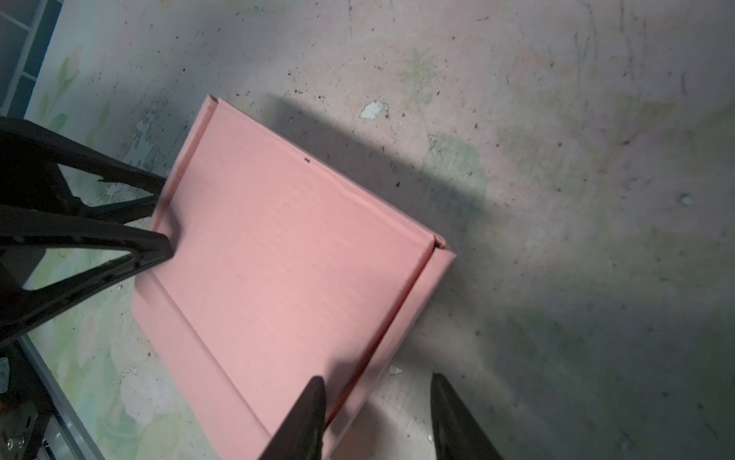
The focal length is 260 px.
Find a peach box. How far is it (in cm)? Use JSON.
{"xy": [292, 289], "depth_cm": 11.2}
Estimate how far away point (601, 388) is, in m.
0.102
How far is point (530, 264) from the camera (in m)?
0.116
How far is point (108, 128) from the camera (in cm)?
27.9
